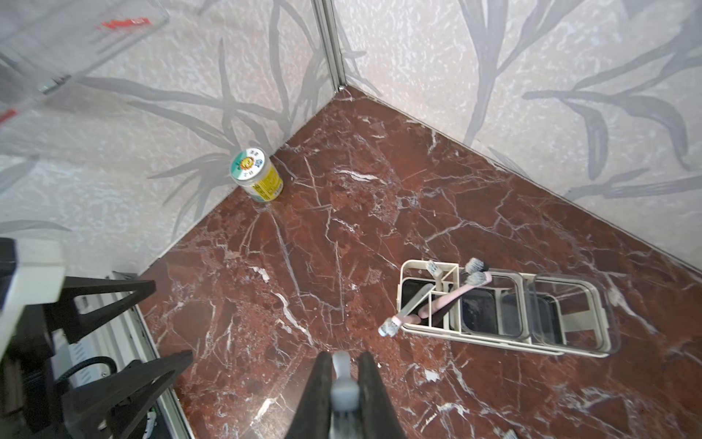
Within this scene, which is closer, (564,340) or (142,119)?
(564,340)

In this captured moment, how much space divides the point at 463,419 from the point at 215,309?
453 mm

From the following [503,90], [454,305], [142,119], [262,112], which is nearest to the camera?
[454,305]

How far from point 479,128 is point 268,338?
1.821 feet

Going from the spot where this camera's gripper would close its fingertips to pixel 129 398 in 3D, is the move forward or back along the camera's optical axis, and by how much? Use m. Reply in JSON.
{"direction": "forward", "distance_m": 0.100}

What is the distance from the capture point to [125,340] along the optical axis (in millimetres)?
495

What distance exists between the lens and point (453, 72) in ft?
1.498

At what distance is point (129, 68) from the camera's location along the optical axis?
1.341 ft

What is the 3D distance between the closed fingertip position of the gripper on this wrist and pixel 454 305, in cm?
26.3

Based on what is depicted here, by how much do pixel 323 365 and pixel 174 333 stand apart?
53.4 cm

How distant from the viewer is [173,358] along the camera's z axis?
0.674 feet

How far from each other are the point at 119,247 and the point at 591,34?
2.902 ft

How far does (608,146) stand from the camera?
360mm

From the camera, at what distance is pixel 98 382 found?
6.55 inches

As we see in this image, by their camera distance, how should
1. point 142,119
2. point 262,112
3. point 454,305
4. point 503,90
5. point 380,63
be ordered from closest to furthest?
1. point 454,305
2. point 503,90
3. point 142,119
4. point 380,63
5. point 262,112

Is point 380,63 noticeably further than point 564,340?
Yes

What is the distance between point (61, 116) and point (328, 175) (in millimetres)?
447

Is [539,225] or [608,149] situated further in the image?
[539,225]

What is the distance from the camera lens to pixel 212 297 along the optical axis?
0.498 metres

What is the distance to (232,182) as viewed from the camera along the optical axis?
2.188 feet

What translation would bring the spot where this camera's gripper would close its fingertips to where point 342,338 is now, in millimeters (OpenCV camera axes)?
(0, 135, 324)

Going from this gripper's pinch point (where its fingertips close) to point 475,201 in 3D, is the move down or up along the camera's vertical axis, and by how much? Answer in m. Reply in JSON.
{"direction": "up", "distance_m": 0.085}

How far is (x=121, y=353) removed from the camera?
19.12 inches

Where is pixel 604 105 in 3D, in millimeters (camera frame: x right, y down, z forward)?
(355, -145, 333)

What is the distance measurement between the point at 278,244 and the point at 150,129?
0.318m

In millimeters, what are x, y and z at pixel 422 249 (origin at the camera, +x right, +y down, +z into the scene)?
(146, 49, 454)

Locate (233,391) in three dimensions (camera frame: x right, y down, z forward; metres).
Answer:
(-0.185, 0.269, 0.419)
